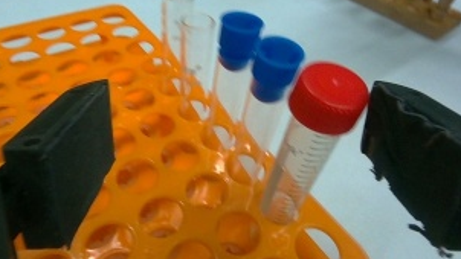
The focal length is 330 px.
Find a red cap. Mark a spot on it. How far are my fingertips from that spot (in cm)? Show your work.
Where the fingertips would meet: at (235, 111), depth ≈ 11.4 cm
Red cap: at (330, 95), depth ≈ 8.8 cm
Forward = object depth − fingertip depth = 8.8 − 11.4 = -2.6 cm
Right of the fingertips ≈ 2.3 cm
Down from the fingertips ≈ -0.6 cm
Straight-line distance = √(forward² + right² + down²) = √((-2.6)² + 2.3² + (-0.6)²) = 3.5 cm
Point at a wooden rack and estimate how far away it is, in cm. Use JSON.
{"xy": [422, 11], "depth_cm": 38.2}
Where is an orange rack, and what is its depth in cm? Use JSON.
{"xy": [173, 221], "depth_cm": 13.7}
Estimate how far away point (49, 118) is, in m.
0.075
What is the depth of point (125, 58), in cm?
21.2
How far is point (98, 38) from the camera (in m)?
0.232
